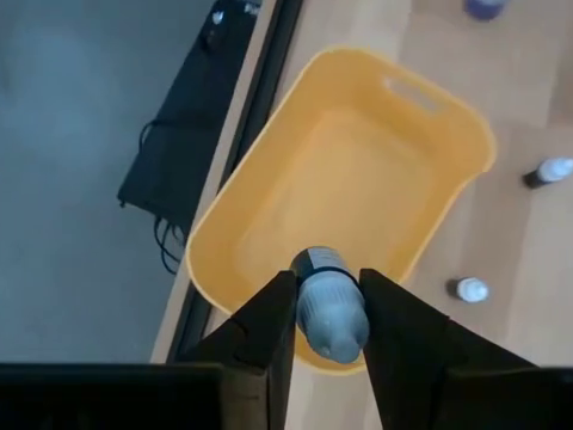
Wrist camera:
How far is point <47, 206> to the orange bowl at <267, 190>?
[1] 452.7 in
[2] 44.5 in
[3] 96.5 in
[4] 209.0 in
2
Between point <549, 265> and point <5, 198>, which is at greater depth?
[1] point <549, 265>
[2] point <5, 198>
2
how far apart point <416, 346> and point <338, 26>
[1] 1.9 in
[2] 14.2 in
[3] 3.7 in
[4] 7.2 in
2
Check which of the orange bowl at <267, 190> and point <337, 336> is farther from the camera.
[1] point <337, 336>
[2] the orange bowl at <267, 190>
2
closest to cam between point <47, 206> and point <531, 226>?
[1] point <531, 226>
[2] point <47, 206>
1
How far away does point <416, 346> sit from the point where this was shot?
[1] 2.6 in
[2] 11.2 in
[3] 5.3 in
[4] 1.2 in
1
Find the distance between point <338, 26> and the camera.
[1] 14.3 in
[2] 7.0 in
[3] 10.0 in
1
